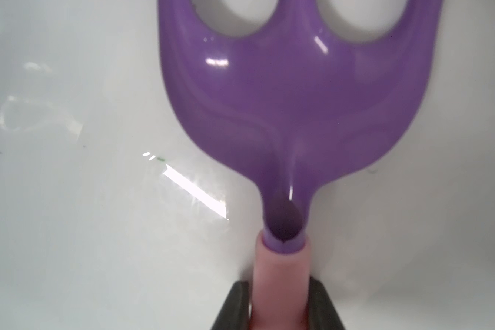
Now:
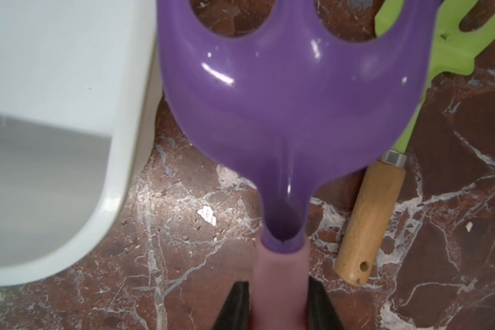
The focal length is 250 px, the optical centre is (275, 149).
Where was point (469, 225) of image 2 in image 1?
out of view
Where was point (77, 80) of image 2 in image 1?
out of view
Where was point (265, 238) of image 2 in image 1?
moved
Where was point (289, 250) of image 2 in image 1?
moved
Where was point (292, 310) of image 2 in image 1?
moved
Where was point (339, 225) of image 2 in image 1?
out of view
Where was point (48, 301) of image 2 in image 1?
out of view
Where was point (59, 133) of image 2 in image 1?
out of view
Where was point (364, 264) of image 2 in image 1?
out of view
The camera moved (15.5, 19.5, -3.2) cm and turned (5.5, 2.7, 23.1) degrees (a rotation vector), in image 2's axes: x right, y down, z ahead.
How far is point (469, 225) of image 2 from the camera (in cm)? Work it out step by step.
Same point in image 1: out of view, so can't triangulate
Depth by eye ≈ 19.4 cm
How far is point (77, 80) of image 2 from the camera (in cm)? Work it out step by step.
Same point in image 1: out of view, so can't triangulate
Depth by eye ≈ 14.6 cm
